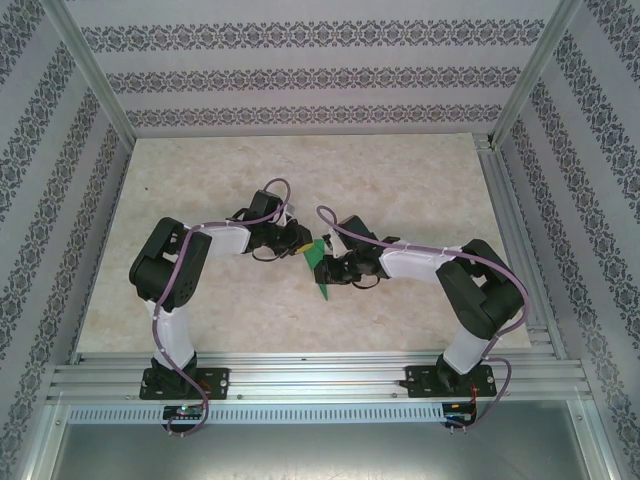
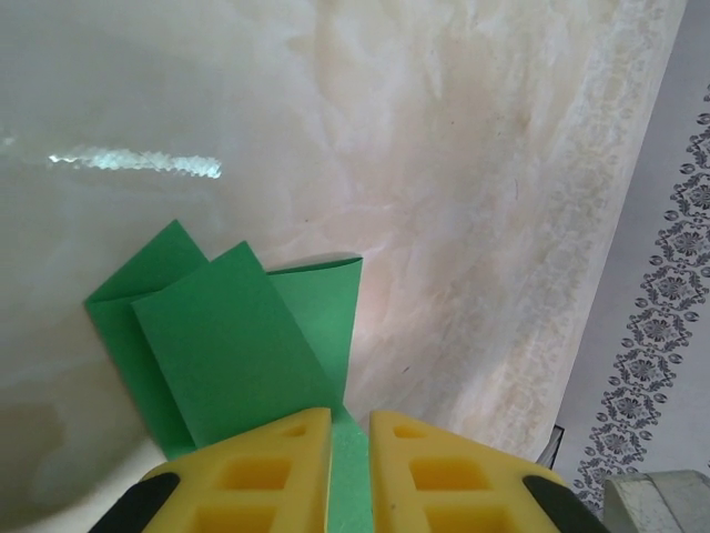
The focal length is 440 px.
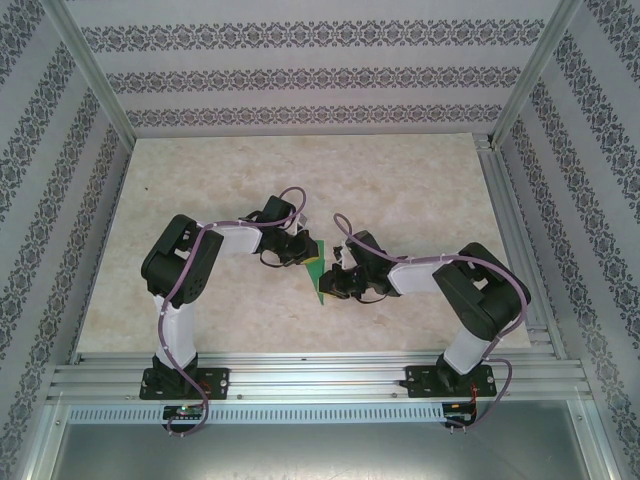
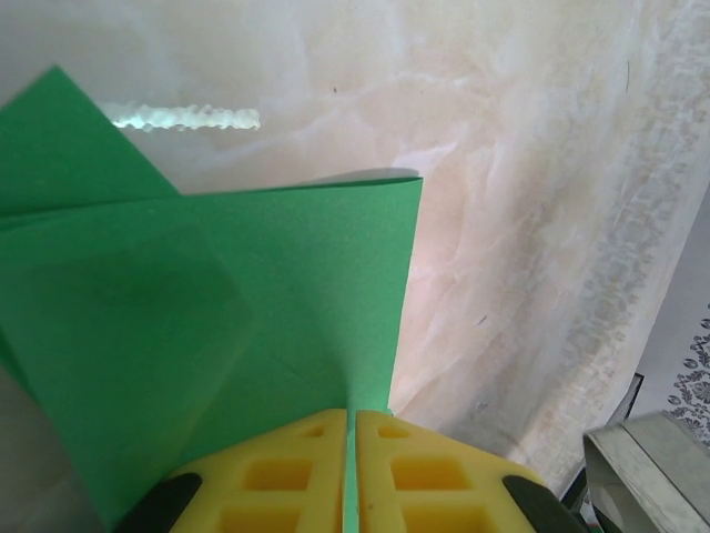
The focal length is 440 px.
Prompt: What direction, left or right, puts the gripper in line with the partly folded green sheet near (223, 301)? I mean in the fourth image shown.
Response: left

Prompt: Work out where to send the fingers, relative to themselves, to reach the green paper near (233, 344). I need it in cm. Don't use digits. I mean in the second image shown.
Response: left: two centimetres, up: two centimetres and forward: zero centimetres

